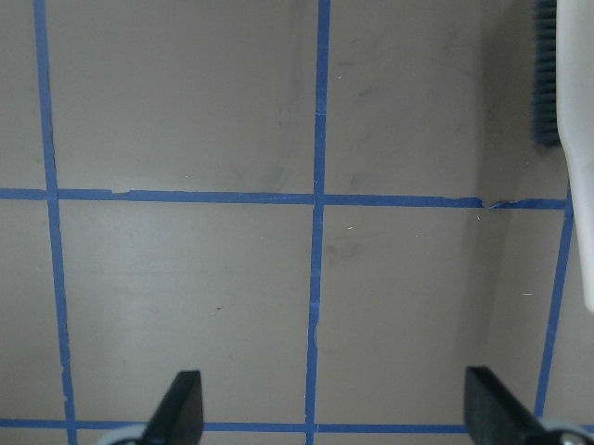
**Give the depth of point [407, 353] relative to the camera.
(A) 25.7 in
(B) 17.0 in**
(B) 17.0 in

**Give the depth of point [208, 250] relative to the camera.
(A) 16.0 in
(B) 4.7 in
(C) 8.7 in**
(A) 16.0 in

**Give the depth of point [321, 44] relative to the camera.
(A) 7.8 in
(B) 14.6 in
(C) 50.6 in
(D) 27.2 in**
(B) 14.6 in

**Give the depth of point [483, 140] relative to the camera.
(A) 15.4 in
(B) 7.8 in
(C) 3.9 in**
(A) 15.4 in

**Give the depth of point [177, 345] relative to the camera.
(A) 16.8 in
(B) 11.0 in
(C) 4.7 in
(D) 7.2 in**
(A) 16.8 in

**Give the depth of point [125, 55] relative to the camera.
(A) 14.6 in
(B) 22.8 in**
(A) 14.6 in

